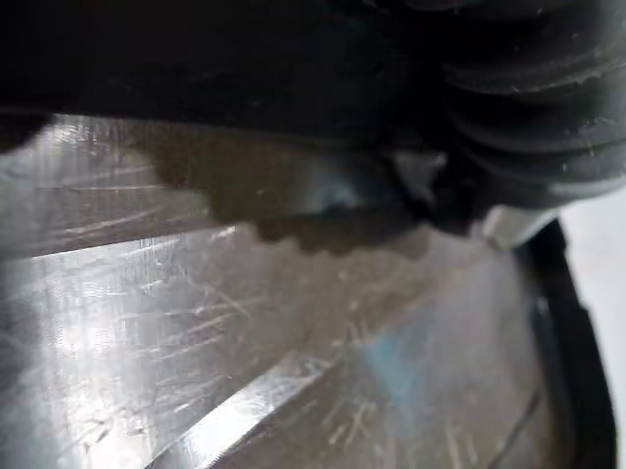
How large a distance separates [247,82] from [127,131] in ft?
0.07

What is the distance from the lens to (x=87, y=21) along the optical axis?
37 mm

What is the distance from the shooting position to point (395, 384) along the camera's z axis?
3.30 inches

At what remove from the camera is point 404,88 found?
66 mm

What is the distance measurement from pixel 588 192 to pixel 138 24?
7.9 centimetres

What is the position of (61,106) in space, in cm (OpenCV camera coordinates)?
(-3.8, -2.0, 4.3)

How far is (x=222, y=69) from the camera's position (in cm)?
5.0

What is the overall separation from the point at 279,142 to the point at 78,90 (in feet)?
0.12

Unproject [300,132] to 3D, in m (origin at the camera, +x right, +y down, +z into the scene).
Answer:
(-0.005, -0.027, 0.071)

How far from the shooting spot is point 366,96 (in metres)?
0.07

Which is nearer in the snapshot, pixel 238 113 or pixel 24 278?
pixel 24 278

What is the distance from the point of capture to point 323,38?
52mm

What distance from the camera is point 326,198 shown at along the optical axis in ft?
0.24

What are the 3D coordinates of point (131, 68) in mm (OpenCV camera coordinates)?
(-28, -26, 43)

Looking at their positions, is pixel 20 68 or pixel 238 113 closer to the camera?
pixel 20 68

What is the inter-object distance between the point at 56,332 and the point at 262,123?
51 mm

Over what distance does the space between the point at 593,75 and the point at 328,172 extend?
2.05 inches

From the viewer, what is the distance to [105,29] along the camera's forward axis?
37mm

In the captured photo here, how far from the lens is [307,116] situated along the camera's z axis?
2.64 inches
